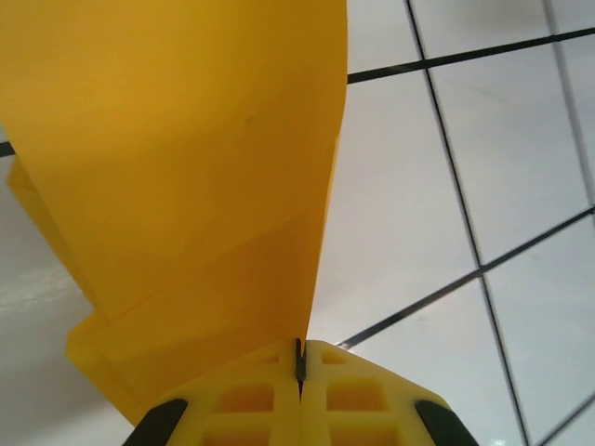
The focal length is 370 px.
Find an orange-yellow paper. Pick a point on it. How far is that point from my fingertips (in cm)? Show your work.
Where the fingertips would meet: pixel (301, 359), depth ≈ 9.4 cm
Orange-yellow paper: pixel (172, 125), depth ≈ 12.1 cm
Ahead = object depth − fingertip depth = 12.1 − 9.4 = 2.7 cm
Right of the fingertips ≈ -4.2 cm
Down from the fingertips ≈ -6.7 cm
Distance = √(ahead² + right² + down²) = √(2.7² + (-4.2)² + (-6.7)²) = 8.4 cm
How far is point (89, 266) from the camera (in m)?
0.110
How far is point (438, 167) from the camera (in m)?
0.167
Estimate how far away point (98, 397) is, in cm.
11.0
